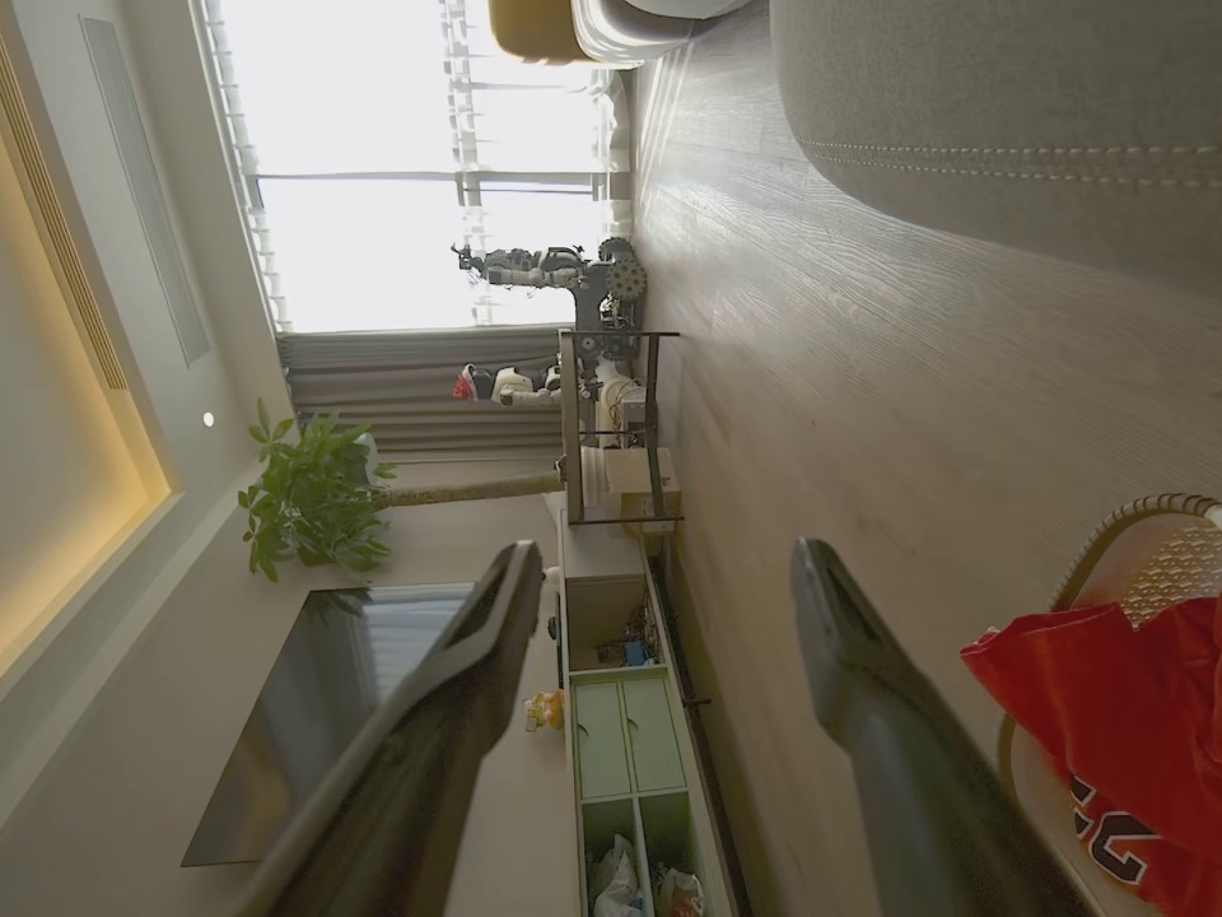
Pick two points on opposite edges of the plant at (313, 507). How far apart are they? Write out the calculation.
Actual span ≈ 85.8 cm
Edges: (312, 564), (317, 415)
Span in the image = √((317 - 312)² + (564 - 415)²) = 149 px
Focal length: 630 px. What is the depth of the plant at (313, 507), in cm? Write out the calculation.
Depth = focal length × actual span / span in the image = 630 × 85.8 / 149 = 362.8 cm
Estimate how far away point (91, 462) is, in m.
2.927
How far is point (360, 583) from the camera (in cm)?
323.5
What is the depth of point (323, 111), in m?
3.383
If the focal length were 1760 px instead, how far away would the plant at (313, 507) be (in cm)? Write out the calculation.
Depth = focal length × actual span / span in the image = 1760 × 85.8 / 149 = 1013.5 cm
